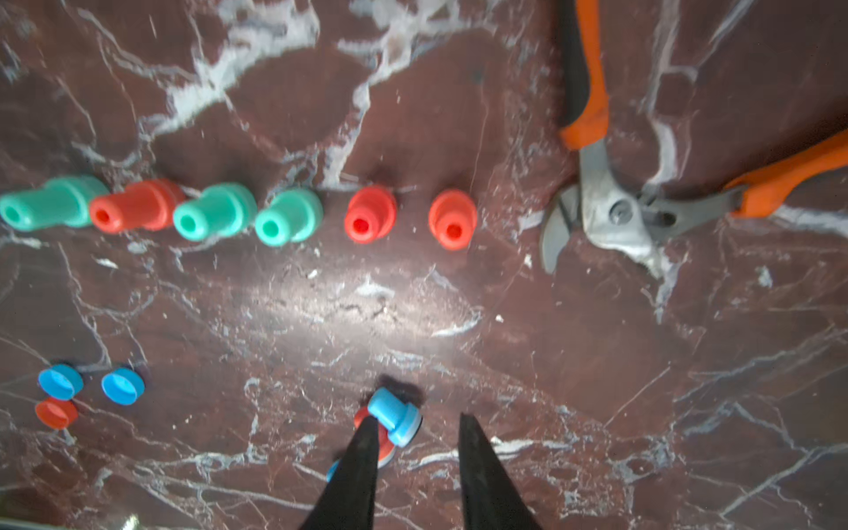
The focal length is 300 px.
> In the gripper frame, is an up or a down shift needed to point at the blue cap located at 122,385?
down
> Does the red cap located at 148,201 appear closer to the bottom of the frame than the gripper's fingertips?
no
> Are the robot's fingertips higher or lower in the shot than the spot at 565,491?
higher
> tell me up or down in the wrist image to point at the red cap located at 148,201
up
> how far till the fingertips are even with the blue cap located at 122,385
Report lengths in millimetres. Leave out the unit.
102
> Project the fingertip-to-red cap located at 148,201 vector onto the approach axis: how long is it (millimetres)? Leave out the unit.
93
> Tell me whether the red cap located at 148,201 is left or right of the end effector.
left
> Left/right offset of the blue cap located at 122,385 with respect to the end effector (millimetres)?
left by 232
